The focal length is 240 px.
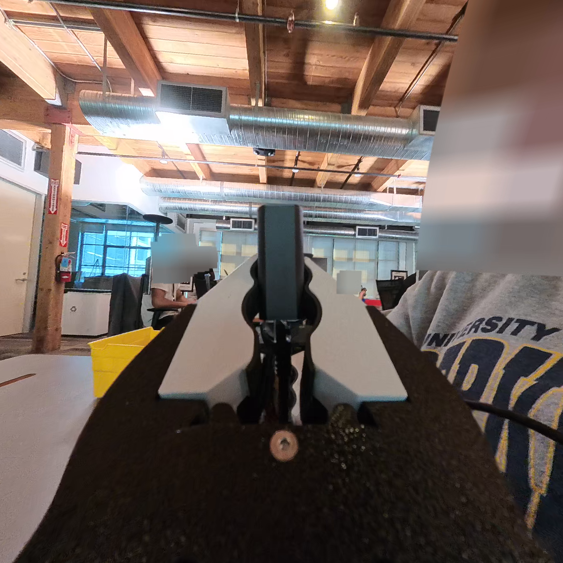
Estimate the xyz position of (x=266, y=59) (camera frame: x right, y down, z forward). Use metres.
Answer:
(-0.165, -2.468, 2.632)

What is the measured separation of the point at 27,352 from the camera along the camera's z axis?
288.7 cm

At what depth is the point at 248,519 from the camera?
0.040 m

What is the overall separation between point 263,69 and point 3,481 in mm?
3306

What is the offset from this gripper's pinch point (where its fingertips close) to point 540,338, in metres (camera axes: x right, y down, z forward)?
(0.227, 0.065, 0.055)

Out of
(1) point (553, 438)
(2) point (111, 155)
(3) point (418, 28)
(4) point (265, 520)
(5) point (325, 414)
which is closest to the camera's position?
(4) point (265, 520)

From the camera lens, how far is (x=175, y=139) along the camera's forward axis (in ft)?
9.152

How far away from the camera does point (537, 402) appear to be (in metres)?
0.180

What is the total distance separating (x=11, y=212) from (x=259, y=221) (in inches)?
219.91

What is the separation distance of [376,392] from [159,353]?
6.5 cm

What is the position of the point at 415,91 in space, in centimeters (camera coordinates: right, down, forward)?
(168.5, -239.5, 298.0)

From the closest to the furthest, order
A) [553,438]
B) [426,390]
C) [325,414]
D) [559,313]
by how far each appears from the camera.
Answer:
[426,390]
[325,414]
[553,438]
[559,313]

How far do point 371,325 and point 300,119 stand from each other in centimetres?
300.7

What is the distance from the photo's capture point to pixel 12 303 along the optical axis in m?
3.773

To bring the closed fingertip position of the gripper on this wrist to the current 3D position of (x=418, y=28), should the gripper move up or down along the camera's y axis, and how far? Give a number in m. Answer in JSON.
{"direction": "up", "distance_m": 2.413}

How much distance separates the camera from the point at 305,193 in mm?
4923

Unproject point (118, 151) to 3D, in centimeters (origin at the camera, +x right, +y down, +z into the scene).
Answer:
(-280.2, -223.4, 404.9)

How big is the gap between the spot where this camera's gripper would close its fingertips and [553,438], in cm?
22.3

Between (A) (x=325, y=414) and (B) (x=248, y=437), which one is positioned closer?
(B) (x=248, y=437)

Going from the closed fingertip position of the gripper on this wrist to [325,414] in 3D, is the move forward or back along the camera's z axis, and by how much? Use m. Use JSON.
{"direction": "back", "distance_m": 0.027}

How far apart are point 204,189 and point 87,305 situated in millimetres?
2926

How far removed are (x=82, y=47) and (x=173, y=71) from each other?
91.8 centimetres

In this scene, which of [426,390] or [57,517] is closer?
[57,517]

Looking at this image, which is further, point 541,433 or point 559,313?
point 559,313

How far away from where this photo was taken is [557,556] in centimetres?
14.2

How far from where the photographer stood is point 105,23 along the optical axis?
2.007m

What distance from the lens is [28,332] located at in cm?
404.8
